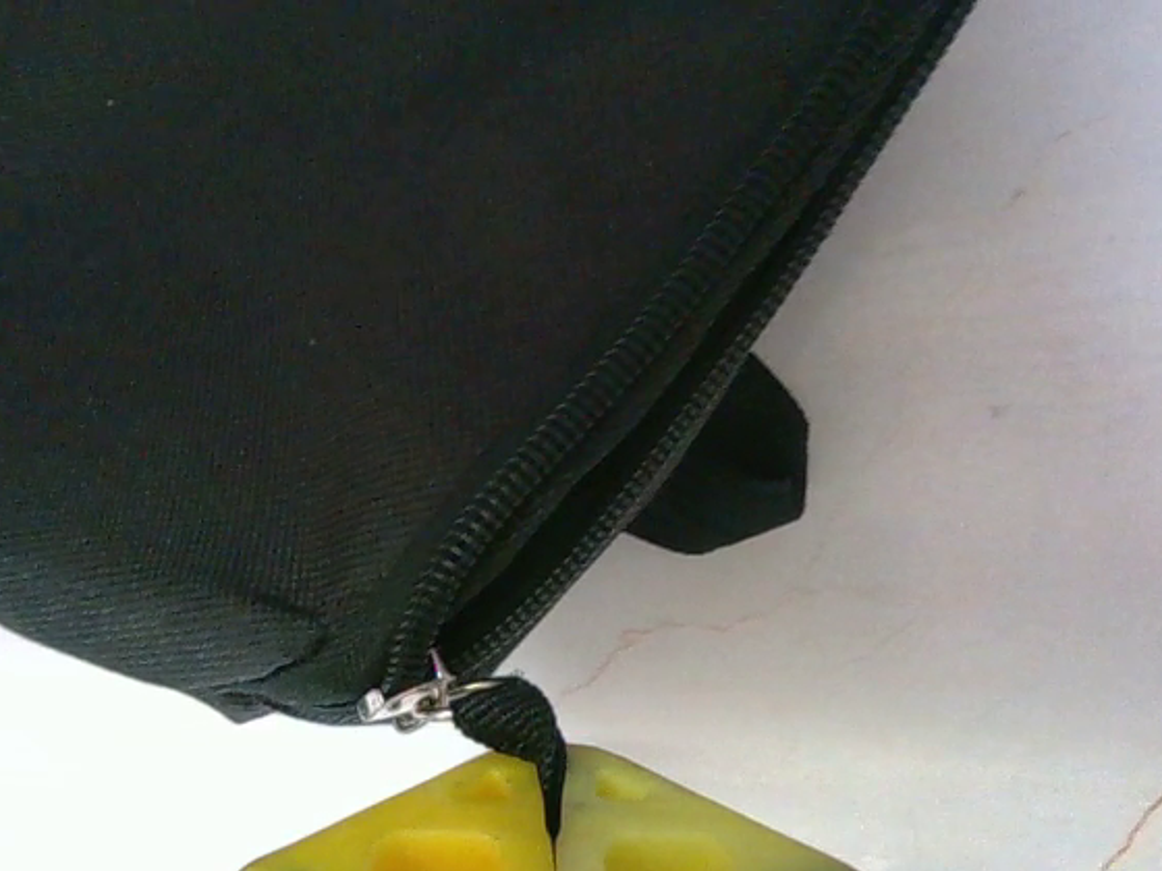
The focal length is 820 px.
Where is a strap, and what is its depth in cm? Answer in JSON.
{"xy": [737, 488], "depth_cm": 16.4}
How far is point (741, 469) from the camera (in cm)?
16.3
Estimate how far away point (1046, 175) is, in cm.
15.2
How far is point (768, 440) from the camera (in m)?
0.164
